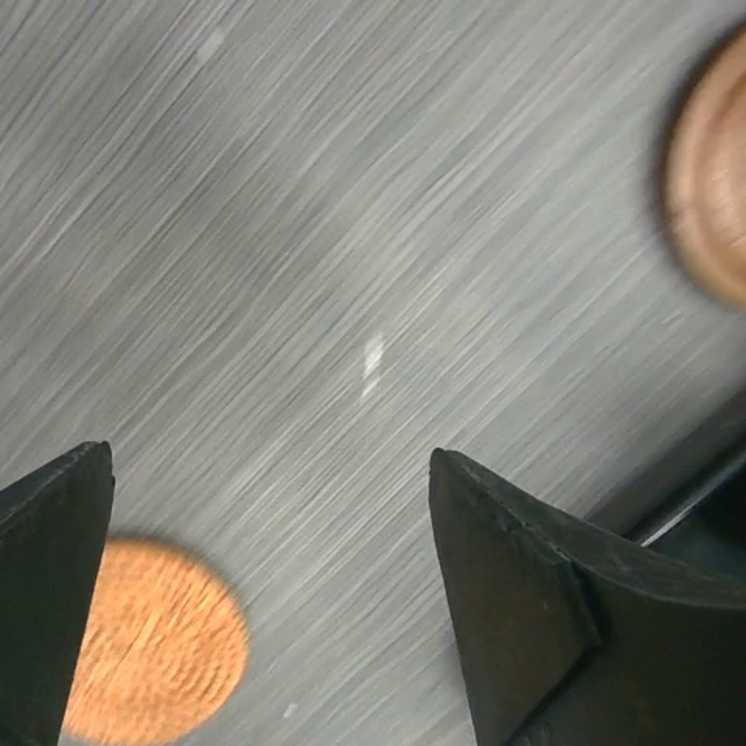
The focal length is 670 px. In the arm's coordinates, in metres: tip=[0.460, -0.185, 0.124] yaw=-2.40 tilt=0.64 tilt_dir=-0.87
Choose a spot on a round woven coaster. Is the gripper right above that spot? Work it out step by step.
Round woven coaster: pixel (162, 659)
Going straight down, the gripper lands at: (265, 362)
Error right in the image ≈ -0.044 m
Error up in the image ≈ -0.125 m
Image right, in the arm's axes = (cos(yaw), sin(yaw)) = (cos(-2.40), sin(-2.40)) = (-0.737, -0.675)
Image up, in the arm's axes = (-sin(yaw), cos(yaw)) = (0.675, -0.737)
Move = error right × image right + error up × image up = -0.044 × (-0.737, -0.675) + (-0.125) × (0.675, -0.737) = (-0.052, 0.122) m
Goal = tip + move = (0.460, -0.185) + (-0.052, 0.122) = (0.408, -0.063) m
Length of the move = √((-0.052)² + 0.122²) = 0.133 m
Lined up (within 0.02 m)? 0.133 ≥ 0.02, so no
